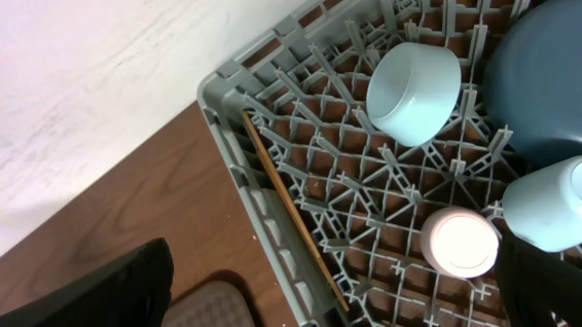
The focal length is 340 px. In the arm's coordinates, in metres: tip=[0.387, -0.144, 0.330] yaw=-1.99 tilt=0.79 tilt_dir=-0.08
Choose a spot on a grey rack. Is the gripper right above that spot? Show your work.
Grey rack: at (448, 2)
Spot straight below the gripper: (416, 254)
Gap right in the image ≈ 0.062 m
Gap up in the image ≈ 0.276 m
Image right, in the arm's axes = (cos(yaw), sin(yaw)) = (cos(-1.99), sin(-1.99)) = (-0.407, -0.913)
Image up, in the arm's axes = (-sin(yaw), cos(yaw)) = (0.913, -0.407)
Move = gap right · image right + gap up · image up = 0.062 · (-0.407, -0.913) + 0.276 · (0.913, -0.407) = (0.227, -0.169) m
Target = tip + move = (0.387, -0.144) + (0.227, -0.169) = (0.614, -0.313) m
Distance to move = √(0.227² + (-0.169)²) = 0.283 m
Lined up (within 0.02 m)? 0.283 ≥ 0.02, so no
